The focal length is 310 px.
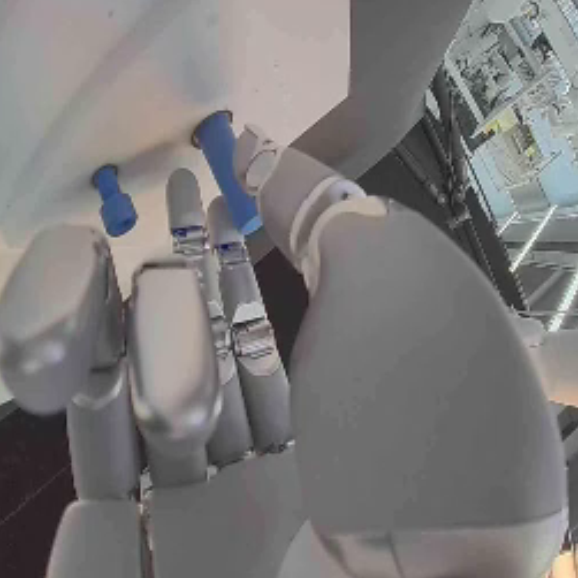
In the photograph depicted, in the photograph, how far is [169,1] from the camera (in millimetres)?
72

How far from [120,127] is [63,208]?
0.040 meters

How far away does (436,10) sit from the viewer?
0.183 meters

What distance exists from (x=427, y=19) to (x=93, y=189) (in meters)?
0.243

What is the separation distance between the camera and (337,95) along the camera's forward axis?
21.3 centimetres

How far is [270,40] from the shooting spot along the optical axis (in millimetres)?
117

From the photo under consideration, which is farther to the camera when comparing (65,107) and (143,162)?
(143,162)

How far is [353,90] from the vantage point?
227mm

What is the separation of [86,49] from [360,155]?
17.40 inches

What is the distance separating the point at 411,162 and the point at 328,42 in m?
0.557

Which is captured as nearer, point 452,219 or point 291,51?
point 291,51

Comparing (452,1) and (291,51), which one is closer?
(291,51)

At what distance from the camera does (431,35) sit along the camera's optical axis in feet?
0.721

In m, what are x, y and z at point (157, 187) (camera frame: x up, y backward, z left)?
(0.042, -0.152, 0.069)

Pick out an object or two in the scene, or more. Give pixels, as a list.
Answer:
- blue peg [226,171]

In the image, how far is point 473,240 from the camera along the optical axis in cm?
60.6

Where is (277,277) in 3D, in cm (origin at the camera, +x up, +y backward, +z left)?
(2.0, -67.7, 2.5)

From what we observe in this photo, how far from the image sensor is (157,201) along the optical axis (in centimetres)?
16.5
